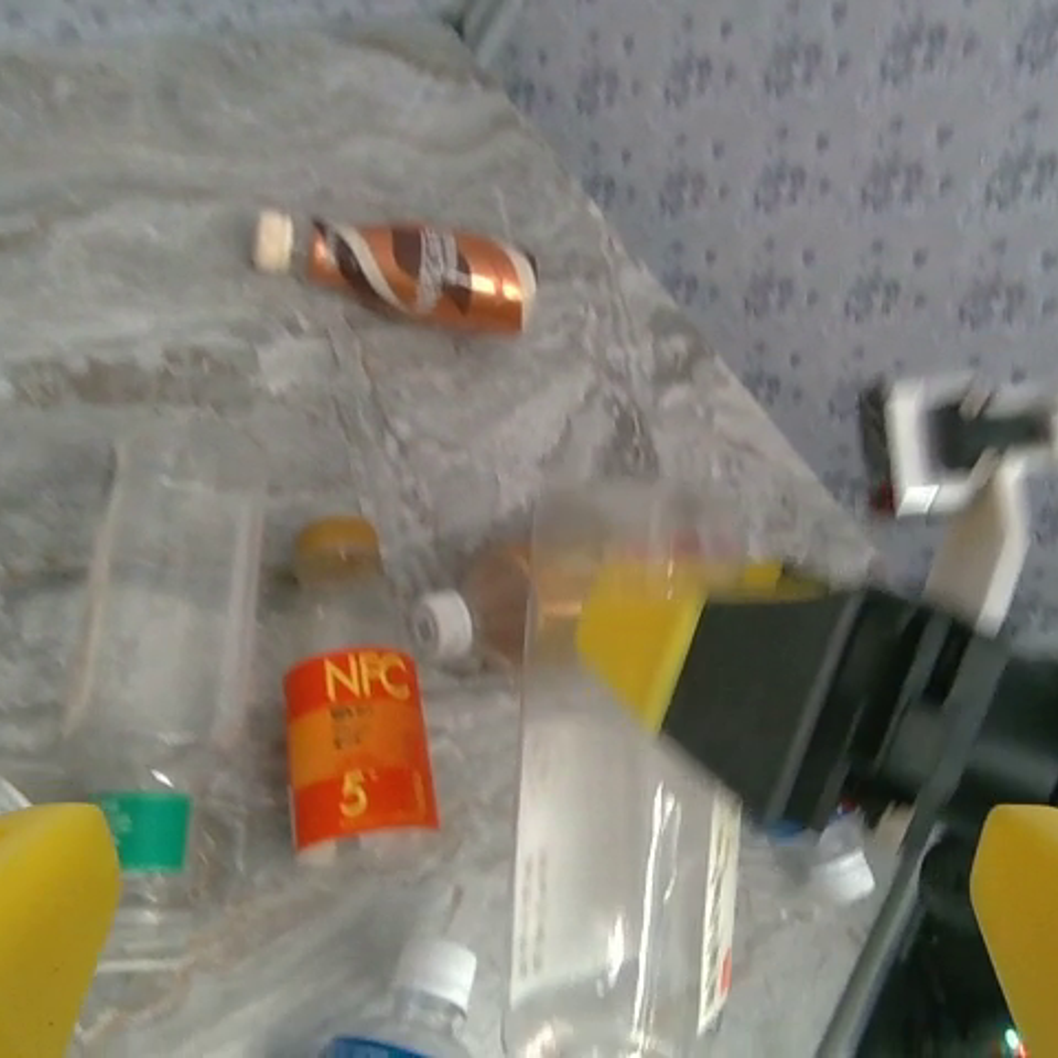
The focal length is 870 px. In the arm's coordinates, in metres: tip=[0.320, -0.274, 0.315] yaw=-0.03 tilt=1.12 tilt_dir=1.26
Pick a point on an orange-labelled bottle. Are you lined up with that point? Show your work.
Orange-labelled bottle: at (358, 748)
Spot straight below the gripper: (131, 1028)
Error right in the picture ≈ 0.052 m
Error up in the picture ≈ 0.096 m
Picture right, in the arm's axes = (cos(yaw), sin(yaw)) = (cos(-0.03), sin(-0.03)) = (1.000, -0.030)
Picture up, in the arm's axes = (-sin(yaw), cos(yaw)) = (0.030, 1.000)
Move = error right · picture right + error up · picture up = 0.052 · (1.000, -0.030) + 0.096 · (0.030, 1.000) = (0.055, 0.094) m
New position = tip + move = (0.320, -0.274) + (0.055, 0.094) = (0.375, -0.180) m
Distance to move = √(0.055² + 0.094²) = 0.109 m
Lined up (within 0.02 m)? 0.109 ≥ 0.02, so no
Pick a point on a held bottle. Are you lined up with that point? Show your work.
Held bottle: at (620, 882)
Spot straight below the gripper: (131, 1028)
Error right in the picture ≈ 0.103 m
Error up in the picture ≈ 0.032 m
Picture right, in the arm's axes = (cos(yaw), sin(yaw)) = (cos(-0.03), sin(-0.03)) = (1.000, -0.030)
Picture up, in the arm's axes = (-sin(yaw), cos(yaw)) = (0.030, 1.000)
Move = error right · picture right + error up · picture up = 0.103 · (1.000, -0.030) + 0.032 · (0.030, 1.000) = (0.104, 0.029) m
New position = tip + move = (0.320, -0.274) + (0.104, 0.029) = (0.424, -0.245) m
Distance to move = √(0.104² + 0.029²) = 0.108 m
Lined up (within 0.02 m)? 0.108 ≥ 0.02, so no
